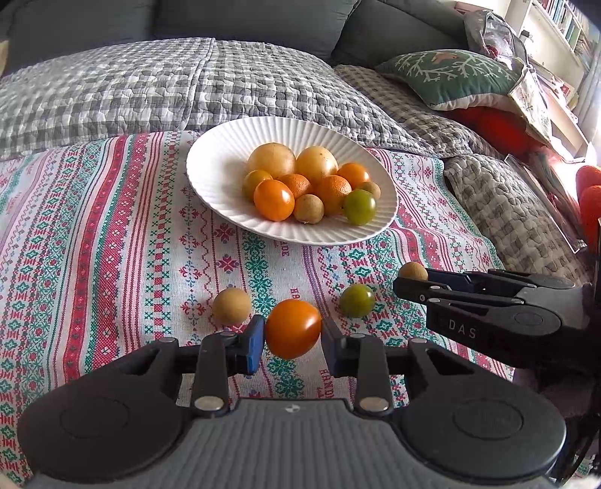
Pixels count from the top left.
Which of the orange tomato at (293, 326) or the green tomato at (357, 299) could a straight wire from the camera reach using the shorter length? The orange tomato
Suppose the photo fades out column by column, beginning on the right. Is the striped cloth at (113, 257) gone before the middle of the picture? No
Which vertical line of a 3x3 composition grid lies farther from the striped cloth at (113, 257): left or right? Right
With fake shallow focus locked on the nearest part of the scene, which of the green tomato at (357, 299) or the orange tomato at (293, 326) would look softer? The green tomato
